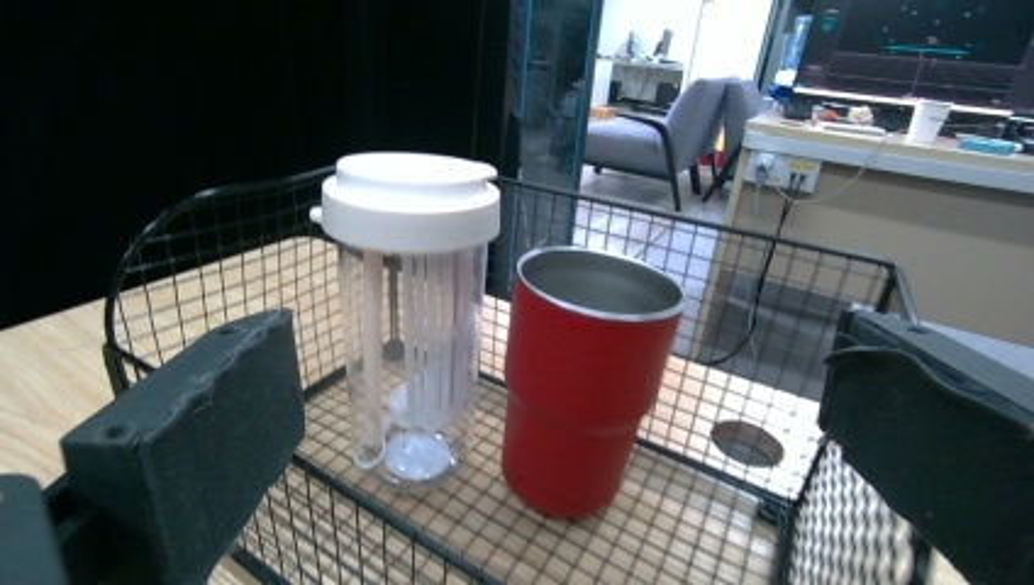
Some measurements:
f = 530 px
Query: the red cup how wide
Result: 74 millimeters
Query: The red cup — real length?
Result: 144 millimeters
